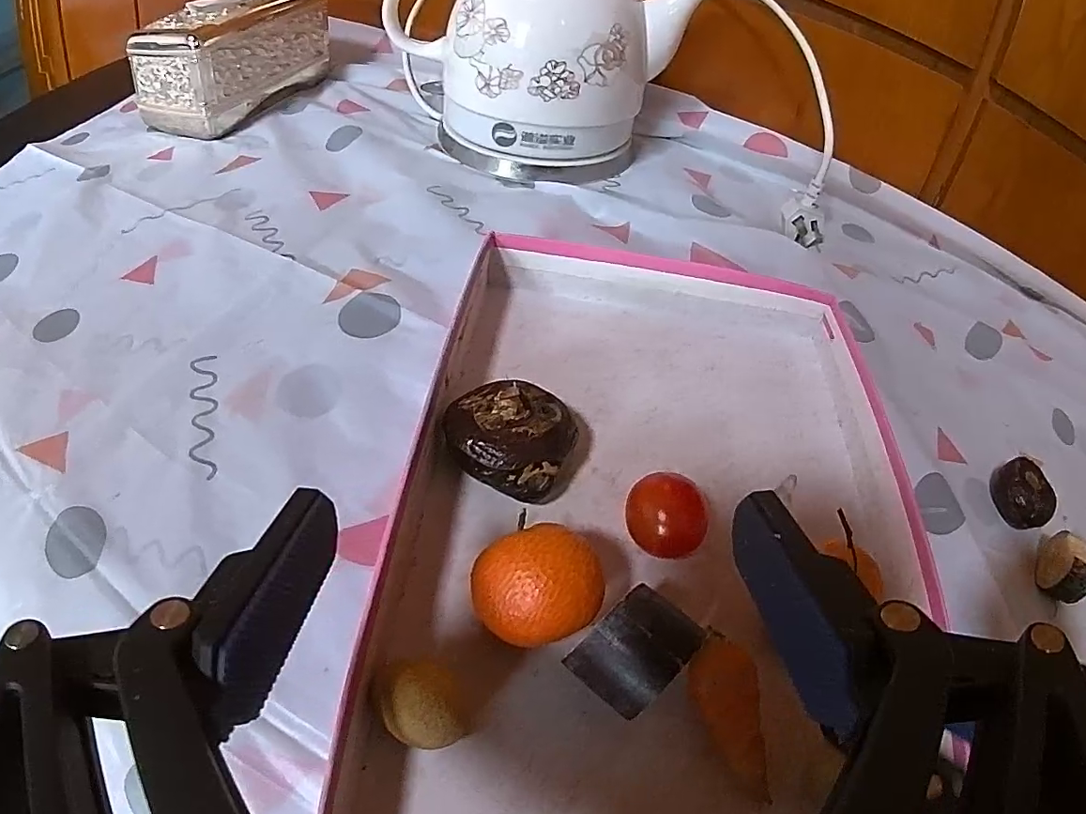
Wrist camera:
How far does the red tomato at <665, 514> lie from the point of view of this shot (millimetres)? That's 180 mm.
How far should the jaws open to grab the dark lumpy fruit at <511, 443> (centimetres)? It's about 4.8 cm across.
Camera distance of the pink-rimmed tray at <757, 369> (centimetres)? The pink-rimmed tray at <757, 369> sits about 27.0 cm away.
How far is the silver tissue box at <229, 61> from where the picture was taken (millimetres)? That's 386 mm.
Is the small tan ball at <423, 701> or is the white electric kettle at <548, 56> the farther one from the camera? That would be the white electric kettle.
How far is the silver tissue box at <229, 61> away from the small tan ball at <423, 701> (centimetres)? roughly 46.5 cm
